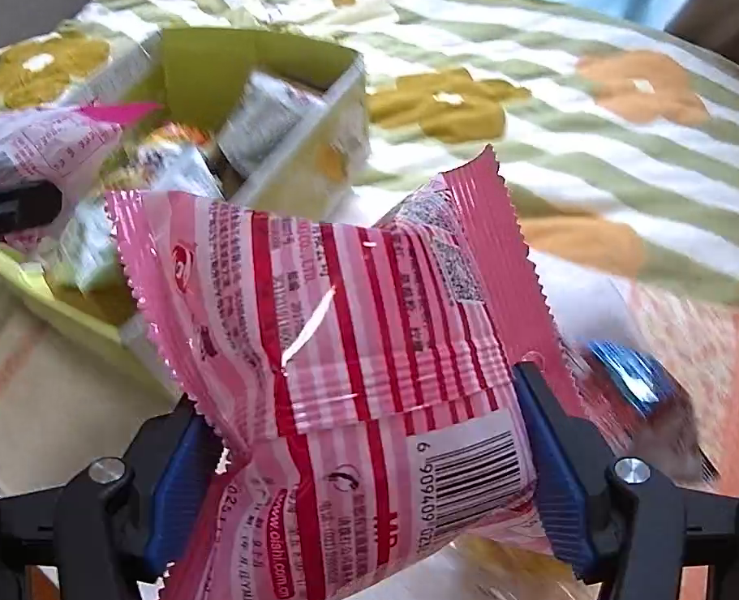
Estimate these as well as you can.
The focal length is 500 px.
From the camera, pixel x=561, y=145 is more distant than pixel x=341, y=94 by 38.6 cm.
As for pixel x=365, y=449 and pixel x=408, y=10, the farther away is pixel x=408, y=10.
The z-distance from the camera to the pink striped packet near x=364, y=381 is 8.7 cm.
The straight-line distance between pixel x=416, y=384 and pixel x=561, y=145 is 75.9 cm.
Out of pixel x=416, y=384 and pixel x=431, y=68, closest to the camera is pixel x=416, y=384.
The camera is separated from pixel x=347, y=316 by 9.0 cm.
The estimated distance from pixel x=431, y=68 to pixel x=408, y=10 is 24.0 cm.
